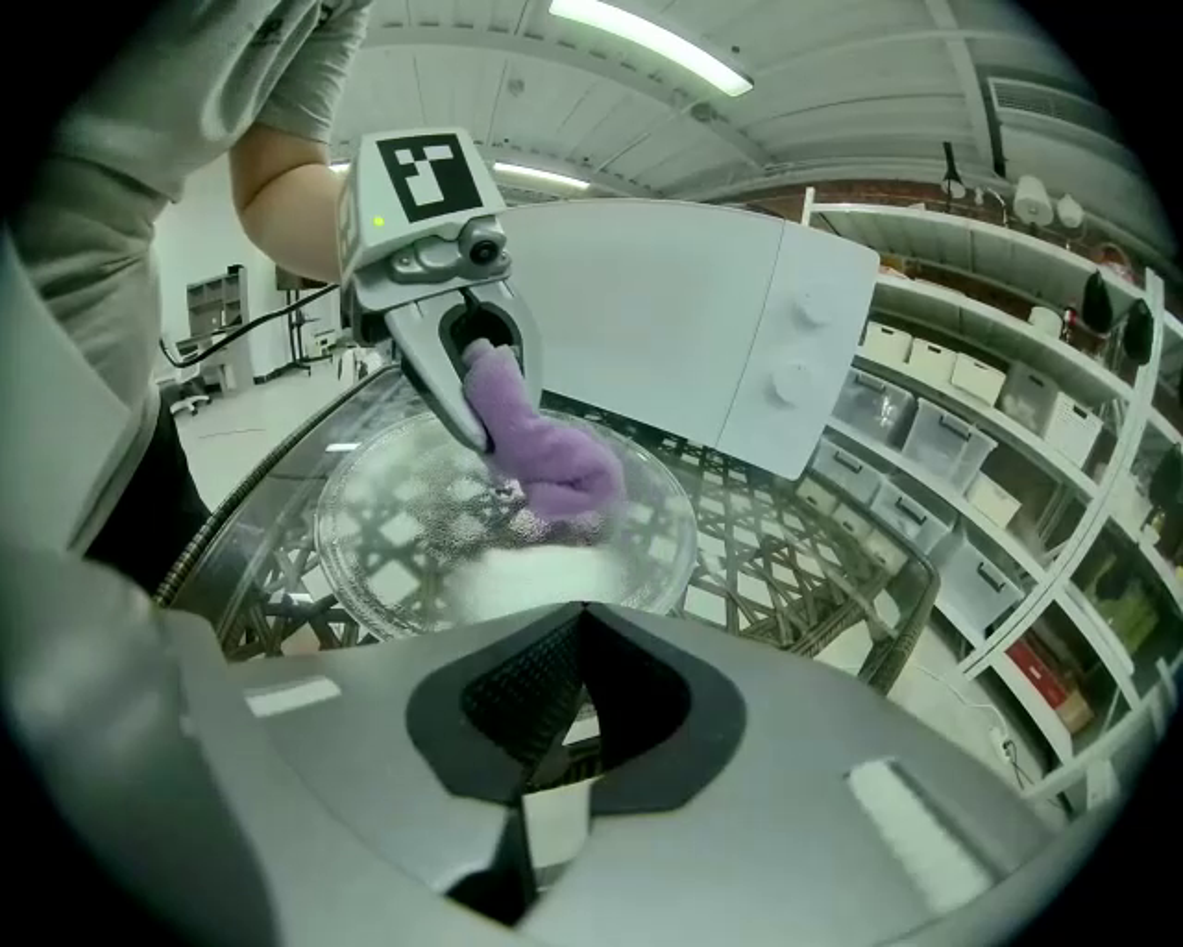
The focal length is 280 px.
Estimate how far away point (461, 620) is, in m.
0.117
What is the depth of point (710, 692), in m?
0.046
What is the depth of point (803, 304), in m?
0.195
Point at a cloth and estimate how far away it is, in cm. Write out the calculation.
Location: (568, 474)
Edge pixels: (466, 375), (601, 509)
Apparent span = √((601 − 466)² + (509 − 375)²) = 190 px
Physical span ≈ 11.0 cm
Distance = focal length × physical span ÷ apparent span = 280 × 11.0 ÷ 190 = 16.2 cm
